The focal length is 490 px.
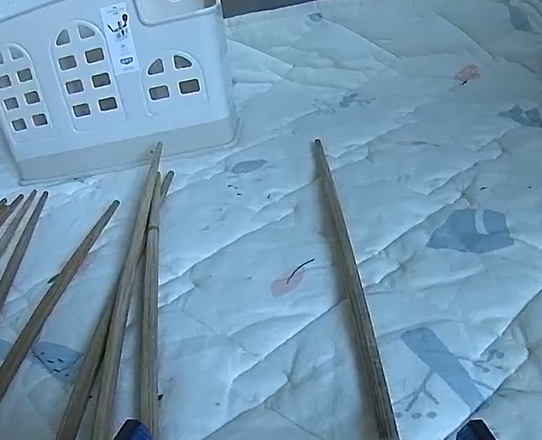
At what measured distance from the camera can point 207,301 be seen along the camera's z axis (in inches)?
8.69

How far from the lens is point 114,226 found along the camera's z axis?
29.2cm

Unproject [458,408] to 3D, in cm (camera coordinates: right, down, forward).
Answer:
(6.5, 6.4, 15.2)

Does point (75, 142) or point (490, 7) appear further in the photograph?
point (490, 7)

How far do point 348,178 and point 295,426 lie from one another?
0.573ft

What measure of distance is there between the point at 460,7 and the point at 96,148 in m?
0.34

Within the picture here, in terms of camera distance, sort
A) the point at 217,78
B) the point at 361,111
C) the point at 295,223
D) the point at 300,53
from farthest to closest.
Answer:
1. the point at 300,53
2. the point at 361,111
3. the point at 217,78
4. the point at 295,223

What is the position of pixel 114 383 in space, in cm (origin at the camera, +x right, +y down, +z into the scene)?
(-6.5, 6.4, 18.4)

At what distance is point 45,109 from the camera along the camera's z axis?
1.129ft

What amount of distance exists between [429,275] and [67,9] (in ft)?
0.95

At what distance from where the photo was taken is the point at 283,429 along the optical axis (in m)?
0.16

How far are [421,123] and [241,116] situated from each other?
0.492 feet

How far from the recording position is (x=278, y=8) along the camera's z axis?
440mm

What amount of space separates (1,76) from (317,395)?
332 mm

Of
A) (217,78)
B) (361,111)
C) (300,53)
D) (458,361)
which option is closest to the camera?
(458,361)

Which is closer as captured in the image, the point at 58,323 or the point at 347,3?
the point at 58,323

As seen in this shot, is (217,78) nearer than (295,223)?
No

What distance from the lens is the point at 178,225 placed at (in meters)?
0.28

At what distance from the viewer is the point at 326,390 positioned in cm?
16.8

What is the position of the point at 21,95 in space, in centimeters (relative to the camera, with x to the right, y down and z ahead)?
(-19.3, -10.3, 33.9)

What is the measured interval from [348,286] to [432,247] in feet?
0.16

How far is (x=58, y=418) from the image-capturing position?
0.17m

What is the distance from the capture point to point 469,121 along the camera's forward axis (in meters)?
0.36
